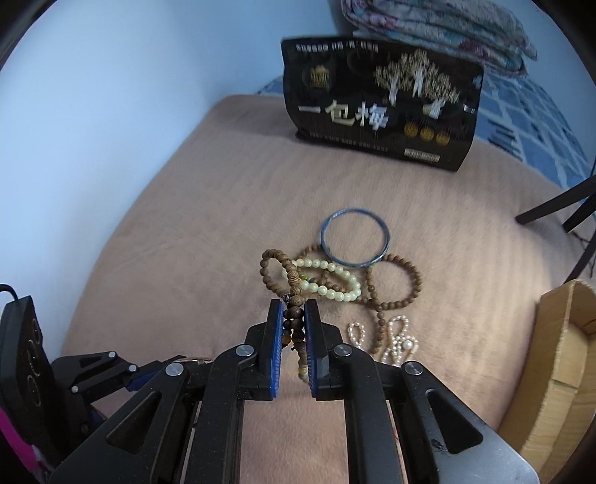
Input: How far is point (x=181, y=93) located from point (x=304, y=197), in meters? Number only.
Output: 0.340
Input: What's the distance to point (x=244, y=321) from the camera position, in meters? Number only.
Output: 0.212
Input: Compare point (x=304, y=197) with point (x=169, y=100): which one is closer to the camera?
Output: point (x=304, y=197)
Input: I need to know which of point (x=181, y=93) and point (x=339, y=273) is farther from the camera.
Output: point (x=181, y=93)
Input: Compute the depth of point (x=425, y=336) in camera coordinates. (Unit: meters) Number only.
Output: 0.168
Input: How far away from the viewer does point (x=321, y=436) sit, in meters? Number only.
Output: 0.147
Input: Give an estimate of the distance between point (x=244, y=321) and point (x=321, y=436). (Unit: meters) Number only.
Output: 0.134
